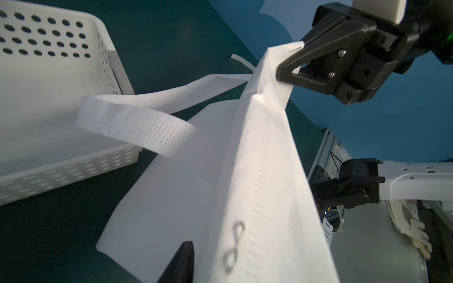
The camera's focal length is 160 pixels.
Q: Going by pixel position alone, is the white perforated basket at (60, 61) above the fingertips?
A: yes
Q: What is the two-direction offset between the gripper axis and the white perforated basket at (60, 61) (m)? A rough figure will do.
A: left 0.26 meters and up 0.09 meters
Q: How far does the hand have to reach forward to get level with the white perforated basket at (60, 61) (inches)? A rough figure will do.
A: about 9 inches
